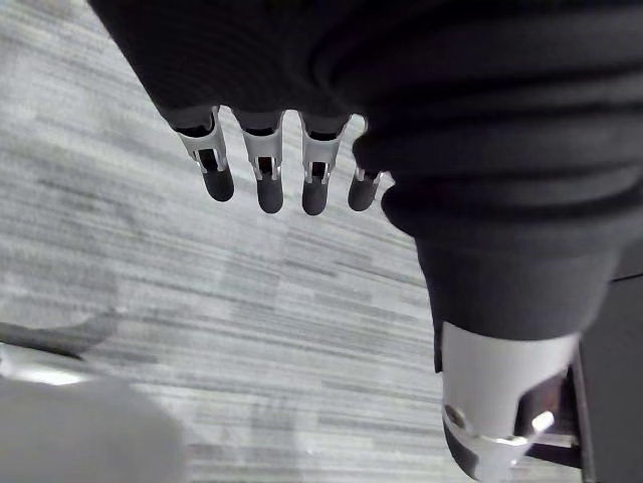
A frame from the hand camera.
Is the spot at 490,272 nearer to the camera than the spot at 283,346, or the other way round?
spot at 490,272
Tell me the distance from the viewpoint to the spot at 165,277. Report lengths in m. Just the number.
0.580
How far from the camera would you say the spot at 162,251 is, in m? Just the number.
0.590
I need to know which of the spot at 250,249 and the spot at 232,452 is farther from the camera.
spot at 250,249
